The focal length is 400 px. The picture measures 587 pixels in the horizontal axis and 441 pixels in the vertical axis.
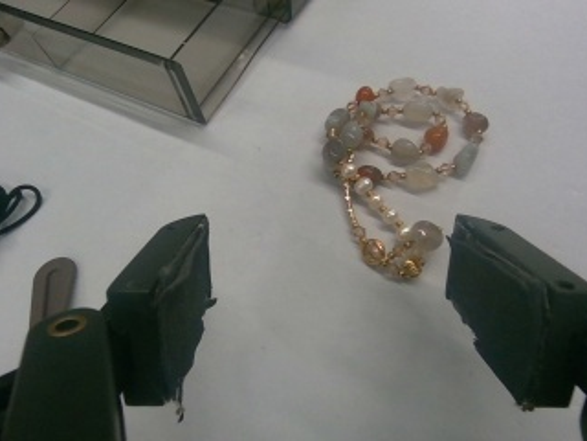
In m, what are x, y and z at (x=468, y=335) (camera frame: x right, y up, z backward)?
(0.050, -0.033, -0.113)

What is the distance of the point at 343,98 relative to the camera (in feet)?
0.518

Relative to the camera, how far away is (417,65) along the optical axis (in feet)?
0.539

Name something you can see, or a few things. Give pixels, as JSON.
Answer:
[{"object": "beaded bracelet", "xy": [398, 166]}]

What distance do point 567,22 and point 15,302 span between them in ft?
0.788

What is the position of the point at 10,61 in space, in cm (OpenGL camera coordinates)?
(-13.0, 7.3, -18.3)

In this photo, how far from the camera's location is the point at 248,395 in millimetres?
109

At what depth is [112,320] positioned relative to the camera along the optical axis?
64 mm

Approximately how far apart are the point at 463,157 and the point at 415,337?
6.3 cm

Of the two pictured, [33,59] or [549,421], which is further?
[33,59]

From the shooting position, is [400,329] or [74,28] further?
[74,28]

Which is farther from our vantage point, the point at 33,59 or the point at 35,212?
the point at 33,59

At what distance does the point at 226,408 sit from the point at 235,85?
0.399 ft

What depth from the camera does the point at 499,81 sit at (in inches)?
6.19

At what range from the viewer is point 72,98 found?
0.169m

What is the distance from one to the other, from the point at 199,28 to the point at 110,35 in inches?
2.92

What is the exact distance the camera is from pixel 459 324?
0.114m

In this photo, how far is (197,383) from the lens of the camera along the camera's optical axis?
0.366ft
